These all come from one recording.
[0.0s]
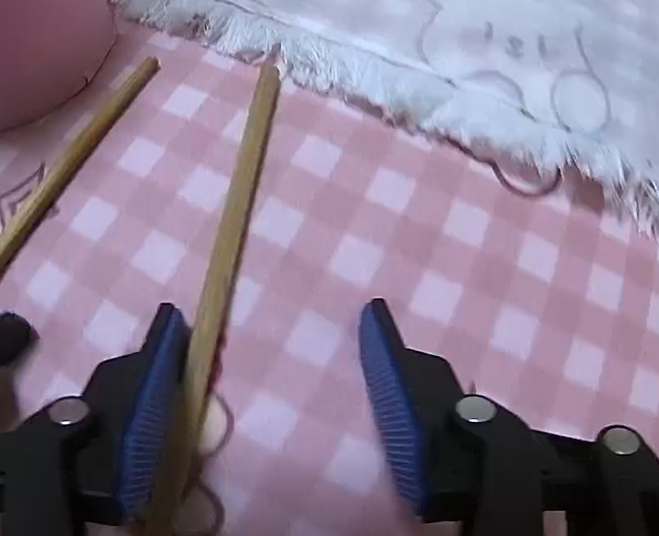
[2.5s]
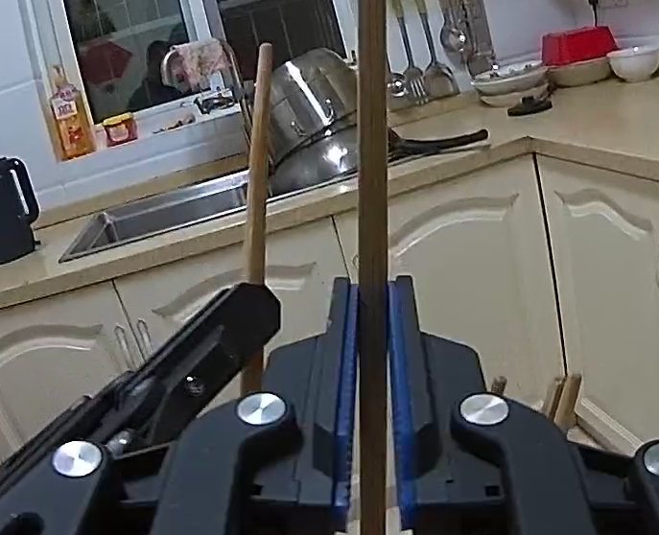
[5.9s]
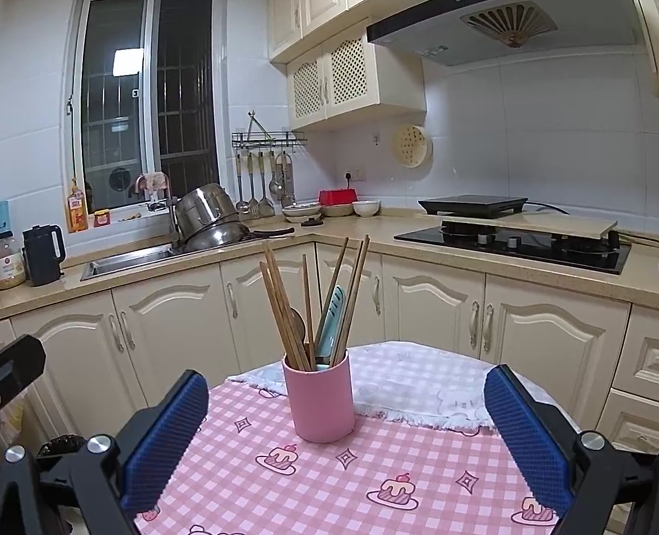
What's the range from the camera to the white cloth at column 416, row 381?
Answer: 50.1cm
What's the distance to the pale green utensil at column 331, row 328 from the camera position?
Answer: 43.8cm
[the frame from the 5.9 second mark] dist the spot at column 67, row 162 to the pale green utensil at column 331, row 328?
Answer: 168.7cm
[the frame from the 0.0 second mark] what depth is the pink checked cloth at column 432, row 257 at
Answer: 13.9cm
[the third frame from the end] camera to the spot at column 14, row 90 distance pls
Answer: 13.4cm
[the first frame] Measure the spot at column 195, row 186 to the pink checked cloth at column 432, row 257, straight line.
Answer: 7.1cm
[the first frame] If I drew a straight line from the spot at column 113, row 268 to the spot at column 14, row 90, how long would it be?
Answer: 7.0cm
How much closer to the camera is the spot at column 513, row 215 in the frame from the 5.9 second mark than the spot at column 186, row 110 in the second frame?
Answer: 53.9cm
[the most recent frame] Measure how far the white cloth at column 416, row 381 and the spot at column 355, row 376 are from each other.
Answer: 10.0cm
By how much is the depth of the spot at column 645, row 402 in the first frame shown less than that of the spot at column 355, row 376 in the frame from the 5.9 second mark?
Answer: 41.6cm
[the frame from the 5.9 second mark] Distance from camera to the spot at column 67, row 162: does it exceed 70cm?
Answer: Yes
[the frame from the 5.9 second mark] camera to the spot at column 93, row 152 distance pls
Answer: 140.4cm
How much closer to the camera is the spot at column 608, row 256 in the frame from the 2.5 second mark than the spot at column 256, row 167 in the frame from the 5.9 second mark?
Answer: 87.6cm
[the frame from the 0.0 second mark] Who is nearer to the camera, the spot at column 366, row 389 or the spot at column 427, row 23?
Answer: The spot at column 366, row 389
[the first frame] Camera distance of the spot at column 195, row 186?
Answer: 14.3cm
